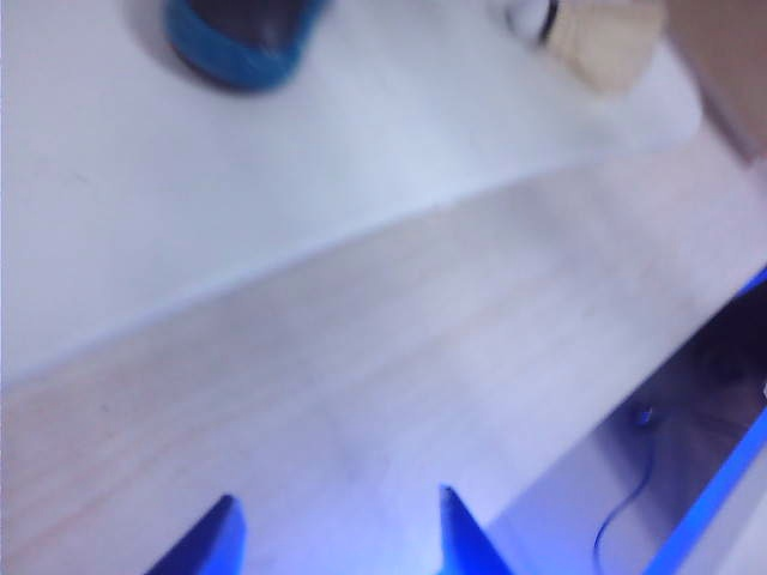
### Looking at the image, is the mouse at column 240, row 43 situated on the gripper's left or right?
Should be left.

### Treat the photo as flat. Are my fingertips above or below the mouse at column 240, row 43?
The fingertips appear below the mouse at column 240, row 43 in the photo.

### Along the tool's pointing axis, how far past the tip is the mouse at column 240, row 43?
I'd say 16.3 centimetres.

